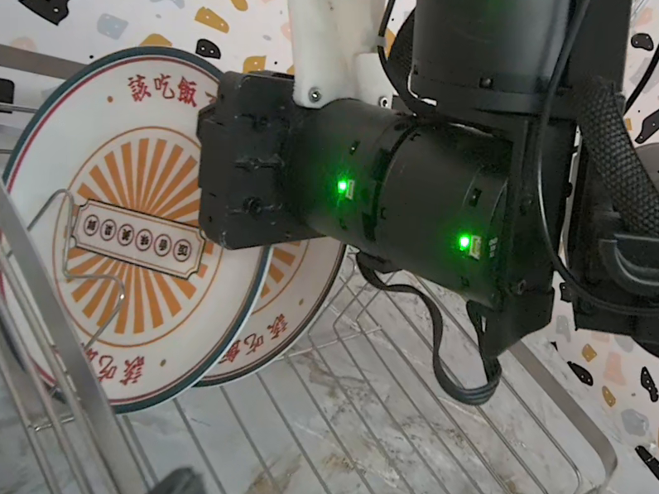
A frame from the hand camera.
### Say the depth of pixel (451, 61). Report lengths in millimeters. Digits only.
161

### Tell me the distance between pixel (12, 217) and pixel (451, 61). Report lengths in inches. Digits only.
8.4

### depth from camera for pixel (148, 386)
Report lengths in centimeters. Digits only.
31.2

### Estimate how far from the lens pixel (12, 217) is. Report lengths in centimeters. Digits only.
28.9

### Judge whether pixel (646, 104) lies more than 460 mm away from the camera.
Yes.

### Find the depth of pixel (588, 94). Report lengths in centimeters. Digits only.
15.1

